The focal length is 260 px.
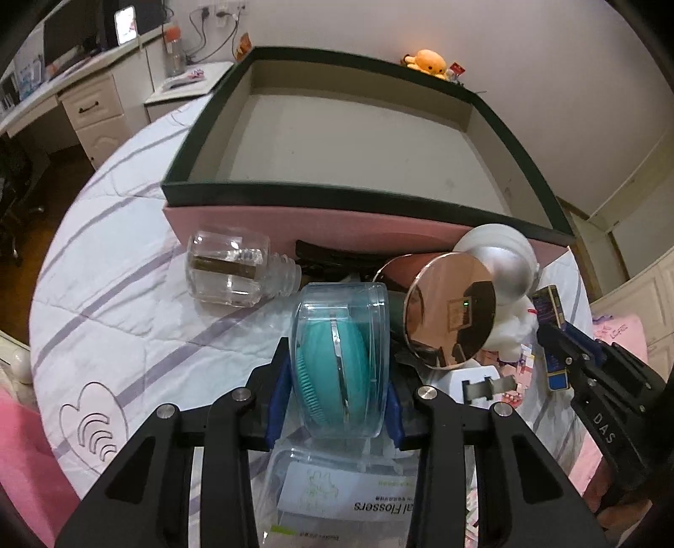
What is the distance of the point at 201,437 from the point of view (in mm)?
62

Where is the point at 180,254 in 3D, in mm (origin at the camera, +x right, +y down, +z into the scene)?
(-91, -14, 139)

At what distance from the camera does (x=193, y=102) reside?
8.58 inches

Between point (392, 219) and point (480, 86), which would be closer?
point (392, 219)

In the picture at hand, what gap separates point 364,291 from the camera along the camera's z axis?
99 millimetres

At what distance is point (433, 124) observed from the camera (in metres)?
0.258

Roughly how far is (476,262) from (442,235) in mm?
44

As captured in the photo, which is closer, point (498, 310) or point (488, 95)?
point (498, 310)

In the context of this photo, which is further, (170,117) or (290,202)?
(170,117)

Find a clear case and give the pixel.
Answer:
(341, 358)

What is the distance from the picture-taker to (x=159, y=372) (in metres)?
0.107

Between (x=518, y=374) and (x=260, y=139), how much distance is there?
25.6 cm

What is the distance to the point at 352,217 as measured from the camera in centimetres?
11.6

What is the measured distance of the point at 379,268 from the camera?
0.442ft

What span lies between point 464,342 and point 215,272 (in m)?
0.112

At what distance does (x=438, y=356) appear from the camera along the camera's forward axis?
8.5cm

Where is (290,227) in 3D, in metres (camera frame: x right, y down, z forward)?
(-0.019, -0.024, 0.120)

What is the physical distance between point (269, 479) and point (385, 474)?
0.151ft
